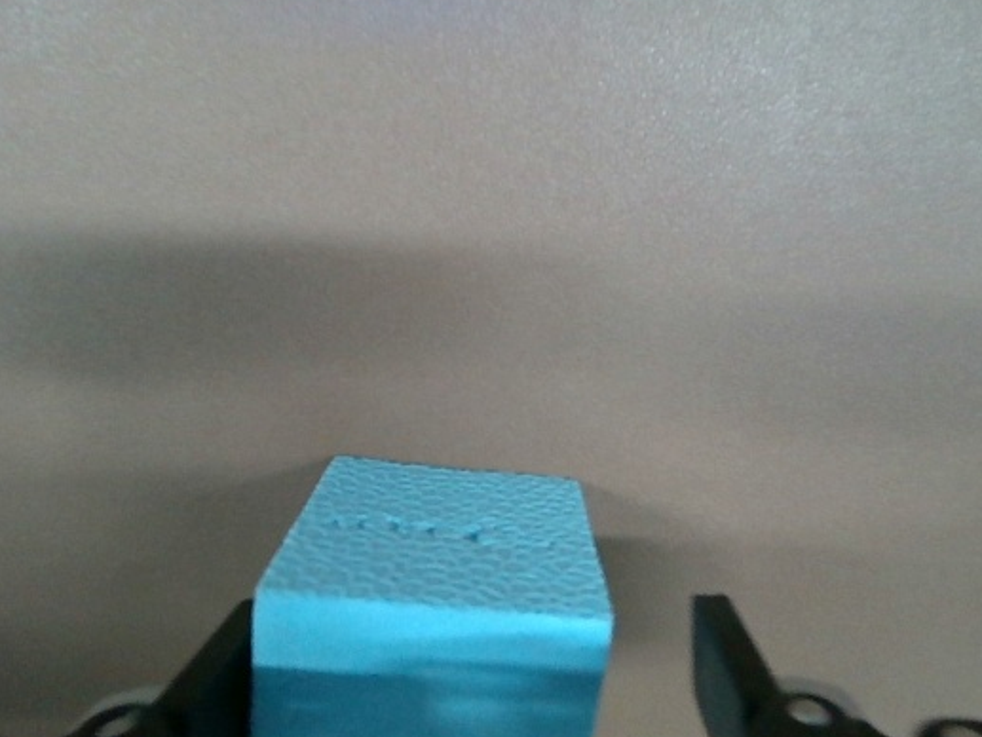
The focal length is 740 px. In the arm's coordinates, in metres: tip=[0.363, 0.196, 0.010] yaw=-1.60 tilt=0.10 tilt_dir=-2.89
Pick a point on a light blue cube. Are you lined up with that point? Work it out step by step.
Light blue cube: pixel (426, 614)
Where the gripper would land: (488, 610)
Error right in the picture ~ -0.008 m
Error up in the picture ~ 0.026 m
Picture right, in the arm's axes = (cos(yaw), sin(yaw)) = (cos(-1.60), sin(-1.60)) = (-0.029, -1.000)
Picture up, in the arm's axes = (-sin(yaw), cos(yaw)) = (1.000, -0.029)
Move = error right * picture right + error up * picture up = -0.008 * (-0.029, -1.000) + 0.026 * (1.000, -0.029) = (0.026, 0.007) m
Target = tip + move = (0.363, 0.196) + (0.026, 0.007) = (0.389, 0.203) m
Distance to move = sqrt(0.026**2 + 0.007**2) = 0.027 m
Lined up (within 0.02 m)? 0.027 >= 0.02, so no
